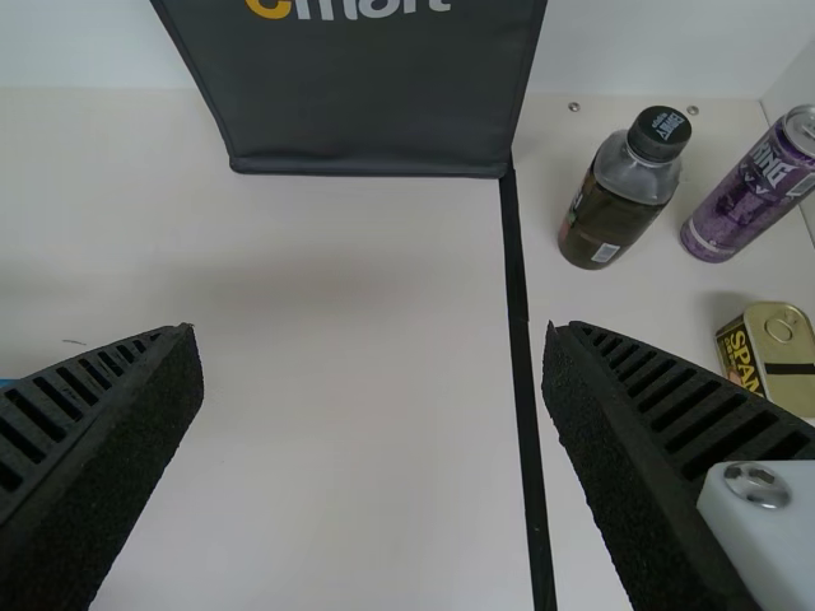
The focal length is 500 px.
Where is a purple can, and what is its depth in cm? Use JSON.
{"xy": [758, 185], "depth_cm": 40.7}
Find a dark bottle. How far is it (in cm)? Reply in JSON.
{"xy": [618, 191], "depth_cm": 39.2}
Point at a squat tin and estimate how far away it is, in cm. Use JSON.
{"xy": [771, 358], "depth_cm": 41.2}
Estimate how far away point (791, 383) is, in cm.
40.3
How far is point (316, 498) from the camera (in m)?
0.40
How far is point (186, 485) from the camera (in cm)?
40.7
